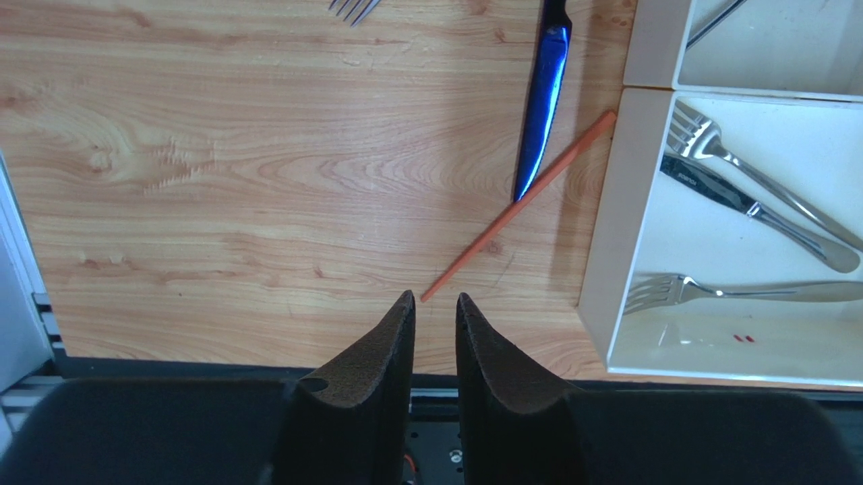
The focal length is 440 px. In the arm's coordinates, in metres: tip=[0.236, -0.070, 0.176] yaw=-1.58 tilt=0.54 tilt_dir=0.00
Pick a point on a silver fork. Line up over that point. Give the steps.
Silver fork: at (693, 140)
Where the gripper would land: (439, 194)
Gap right in the image ≈ 0.167 m
Gap up in the image ≈ 0.042 m
Image right, in the arm's axes = (cos(yaw), sin(yaw)) = (cos(-1.58), sin(-1.58)) = (-0.009, -1.000)
Image up, in the arm's axes = (-sin(yaw), cos(yaw)) = (1.000, -0.009)
Move = gap right * image right + gap up * image up = 0.167 * (-0.009, -1.000) + 0.042 * (1.000, -0.009) = (0.040, -0.167) m
Goal = tip + move = (0.236, -0.070) + (0.040, -0.167) = (0.276, -0.237) m
Distance to move = sqrt(0.040^2 + (-0.167)^2) = 0.172 m
Lined up already (within 0.02 m)? 0.172 >= 0.02, so no
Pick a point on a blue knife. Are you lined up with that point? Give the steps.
Blue knife: at (555, 24)
Where the gripper would land: (439, 194)
Gap right in the image ≈ 0.070 m
Gap up in the image ≈ 0.110 m
Image right, in the arm's axes = (cos(yaw), sin(yaw)) = (cos(-1.58), sin(-1.58)) = (-0.009, -1.000)
Image up, in the arm's axes = (-sin(yaw), cos(yaw)) = (1.000, -0.009)
Move = gap right * image right + gap up * image up = 0.070 * (-0.009, -1.000) + 0.110 * (1.000, -0.009) = (0.109, -0.071) m
Goal = tip + move = (0.236, -0.070) + (0.109, -0.071) = (0.345, -0.141) m
Distance to move = sqrt(0.109^2 + (-0.071)^2) = 0.130 m
Lined up (within 0.02 m)? 0.130 >= 0.02, so no
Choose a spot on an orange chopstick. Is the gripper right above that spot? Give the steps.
Orange chopstick: at (603, 123)
Where the gripper would land: (439, 194)
Gap right in the image ≈ 0.108 m
Gap up in the image ≈ 0.051 m
Image right, in the arm's axes = (cos(yaw), sin(yaw)) = (cos(-1.58), sin(-1.58)) = (-0.009, -1.000)
Image up, in the arm's axes = (-sin(yaw), cos(yaw)) = (1.000, -0.009)
Move = gap right * image right + gap up * image up = 0.108 * (-0.009, -1.000) + 0.051 * (1.000, -0.009) = (0.050, -0.108) m
Goal = tip + move = (0.236, -0.070) + (0.050, -0.108) = (0.286, -0.178) m
Distance to move = sqrt(0.050^2 + (-0.108)^2) = 0.119 m
Lined up (within 0.02 m)? 0.119 >= 0.02, so no
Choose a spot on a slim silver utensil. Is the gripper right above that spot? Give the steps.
Slim silver utensil: at (666, 290)
Where the gripper would land: (439, 194)
Gap right in the image ≈ 0.173 m
Gap up in the image ≈ -0.070 m
Image right, in the arm's axes = (cos(yaw), sin(yaw)) = (cos(-1.58), sin(-1.58)) = (-0.009, -1.000)
Image up, in the arm's axes = (-sin(yaw), cos(yaw)) = (1.000, -0.009)
Move = gap right * image right + gap up * image up = 0.173 * (-0.009, -1.000) + (-0.070) * (1.000, -0.009) = (-0.072, -0.172) m
Goal = tip + move = (0.236, -0.070) + (-0.072, -0.172) = (0.164, -0.242) m
Distance to move = sqrt((-0.072)^2 + (-0.172)^2) = 0.186 m
Lined up (within 0.02 m)? 0.186 >= 0.02, so no
